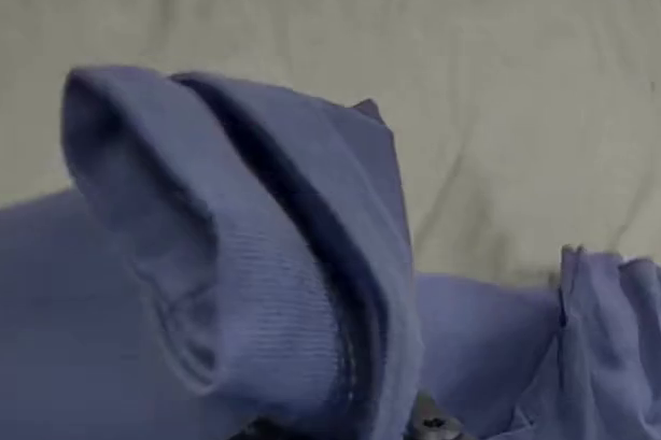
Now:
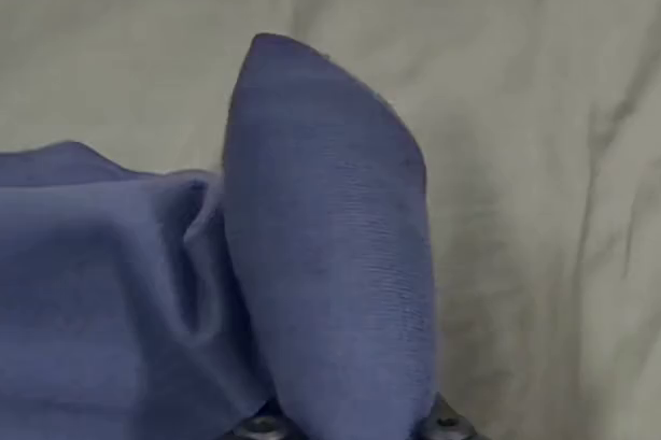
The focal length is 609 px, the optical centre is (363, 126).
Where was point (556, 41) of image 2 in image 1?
[590, 177]
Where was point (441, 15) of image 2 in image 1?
[535, 147]
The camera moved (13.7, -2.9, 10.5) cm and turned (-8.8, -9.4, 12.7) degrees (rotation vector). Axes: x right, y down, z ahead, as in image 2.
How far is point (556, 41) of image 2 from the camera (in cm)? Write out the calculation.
Match in image 1: (590, 177)
Lens distortion: too large to triangulate
Depth ≈ 28.6 cm
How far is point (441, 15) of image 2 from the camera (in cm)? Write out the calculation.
Match in image 1: (535, 147)
Lens distortion: small
With the camera's turn undone = (535, 147) rotated by (8.8, 9.4, -12.7) degrees = (641, -1)
Parallax in x = 641 − 441 = 200 px
Pixels from centre = 641 − 363 = 278 px
Depth = (focal length × move right − pixels from centre × move ahead) / parallax = (609 × 13.7 − 278 × 10.5) / 200 = (8343.3 − 2919) / 200 = 5424.3 / 200 = 27.1 cm
